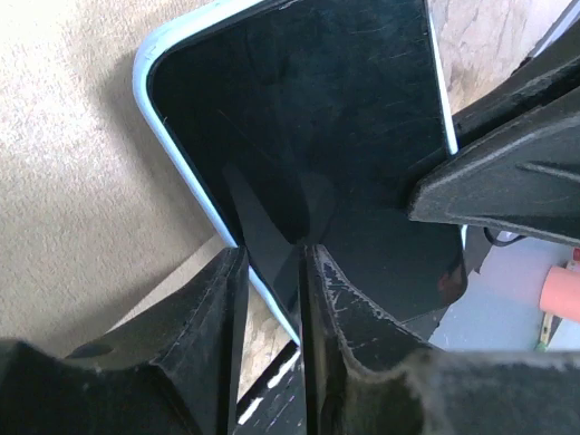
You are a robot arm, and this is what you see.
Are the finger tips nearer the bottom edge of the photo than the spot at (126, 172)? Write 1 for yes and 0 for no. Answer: 1.
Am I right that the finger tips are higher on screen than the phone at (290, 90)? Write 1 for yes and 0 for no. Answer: 0.
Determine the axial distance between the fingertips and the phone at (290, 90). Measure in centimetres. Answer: It's 1.6 cm.
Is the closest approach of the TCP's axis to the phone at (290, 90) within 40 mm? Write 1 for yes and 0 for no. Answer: 0
